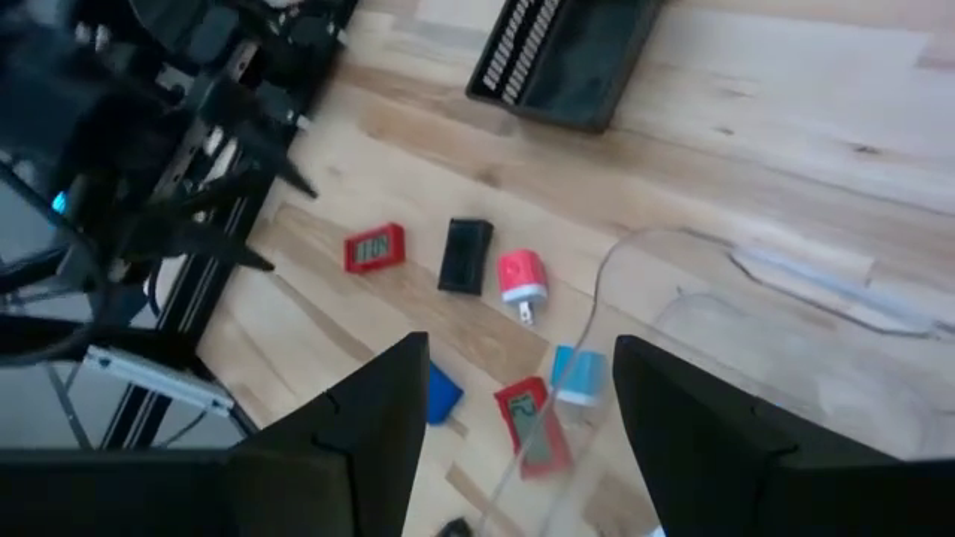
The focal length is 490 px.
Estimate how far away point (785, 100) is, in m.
0.306
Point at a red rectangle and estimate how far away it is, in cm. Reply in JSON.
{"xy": [531, 387], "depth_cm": 34.1}
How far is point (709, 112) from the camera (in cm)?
33.0
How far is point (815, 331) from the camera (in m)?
0.272
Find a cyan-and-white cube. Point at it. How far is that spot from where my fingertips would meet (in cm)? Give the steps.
Where the fingertips would meet: at (525, 353), depth ≈ 10.9 cm
Cyan-and-white cube: at (585, 381), depth ≈ 30.6 cm
Forward = object depth − fingertip depth = 30.6 − 10.9 = 19.7 cm
Right of the fingertips ≈ 5.7 cm
Down from the fingertips ≈ 5.1 cm
Distance = √(forward² + right² + down²) = √(19.7² + 5.7² + 5.1²) = 21.1 cm
